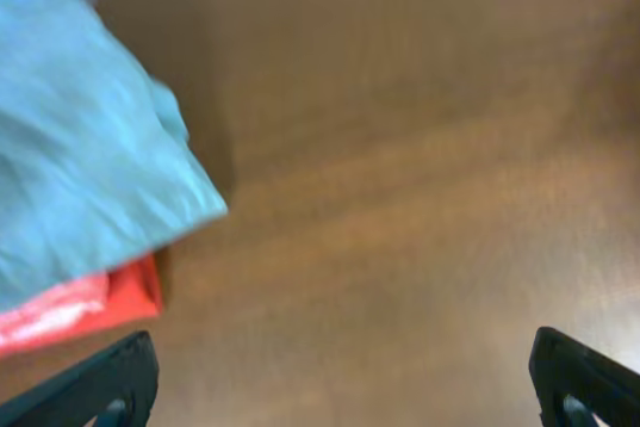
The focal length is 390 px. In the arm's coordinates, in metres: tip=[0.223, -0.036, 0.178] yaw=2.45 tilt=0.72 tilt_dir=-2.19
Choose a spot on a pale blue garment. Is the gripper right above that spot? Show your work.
Pale blue garment: pixel (89, 187)
Spot straight below the gripper: (360, 330)
Gap right in the image ≈ -0.155 m
Gap up in the image ≈ 0.078 m
Image right, in the arm's axes = (cos(yaw), sin(yaw)) = (cos(2.45), sin(2.45)) = (-0.770, 0.638)
Image up, in the arm's axes = (-sin(yaw), cos(yaw)) = (-0.638, -0.770)
Move = gap right × image right + gap up × image up = -0.155 × (-0.770, 0.638) + 0.078 × (-0.638, -0.770) = (0.070, -0.159) m
Target = tip + move = (0.223, -0.036) + (0.070, -0.159) = (0.293, -0.195) m
Length of the move = √(0.070² + (-0.159)²) = 0.174 m
Lined up (within 0.02 m)? 0.174 ≥ 0.02, so no
